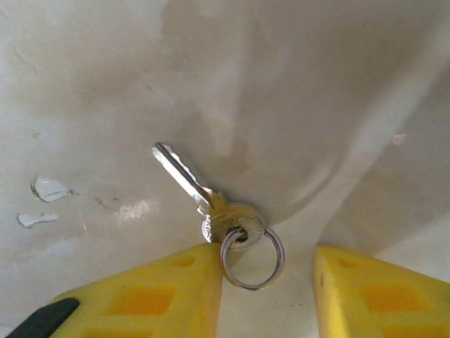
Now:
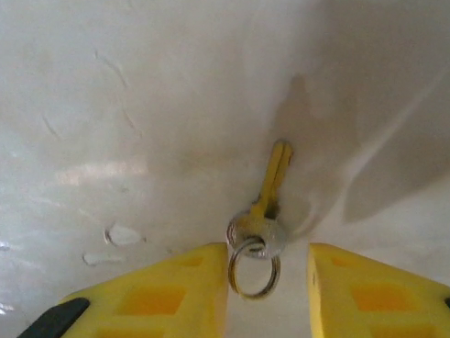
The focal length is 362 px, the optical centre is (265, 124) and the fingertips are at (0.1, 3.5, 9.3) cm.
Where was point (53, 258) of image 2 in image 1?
out of view
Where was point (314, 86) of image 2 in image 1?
out of view
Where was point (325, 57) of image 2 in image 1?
out of view
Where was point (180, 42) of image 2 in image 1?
out of view
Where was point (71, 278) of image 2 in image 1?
[12, 245]
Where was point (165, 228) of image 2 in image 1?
[88, 176]
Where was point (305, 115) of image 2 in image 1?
[194, 15]
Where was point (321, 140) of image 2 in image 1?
[221, 43]
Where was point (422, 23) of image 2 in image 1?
out of view
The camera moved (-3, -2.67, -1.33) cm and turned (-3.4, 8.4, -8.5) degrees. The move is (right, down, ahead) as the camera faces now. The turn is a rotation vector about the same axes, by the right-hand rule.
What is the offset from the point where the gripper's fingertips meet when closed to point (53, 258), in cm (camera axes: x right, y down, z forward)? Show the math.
Match in image 1: out of view, so can't triangulate
Estimated depth ≈ 9.4 cm
Right of the camera = (x - centre x) · depth / focal length = (53 - 265) · 9.4 / 362 = -5.5 cm
Down from the camera = (y - centre y) · depth / focal length = (258 - 124) · 9.4 / 362 = 3.5 cm
From the fingertips = (right, down, depth) - fingertips = (-5.5, 3.5, 9.4) - (0.1, 3.5, 9.3) = (-5.6, 0.0, 0.1) cm
Between the fingers? no
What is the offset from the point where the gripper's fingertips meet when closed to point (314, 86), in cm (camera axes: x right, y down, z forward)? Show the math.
Match in image 1: out of view, so can't triangulate
Estimated depth ≈ 8.0 cm
Right of the camera = (x - centre x) · depth / focal length = (314 - 265) · 8.0 / 362 = 1.1 cm
Down from the camera = (y - centre y) · depth / focal length = (86 - 124) · 8.0 / 362 = -0.8 cm
From the fingertips = (right, down, depth) - fingertips = (1.1, -0.8, 8.0) - (0.1, 3.5, 9.3) = (1.0, -4.3, -1.3) cm
Between the fingers? no
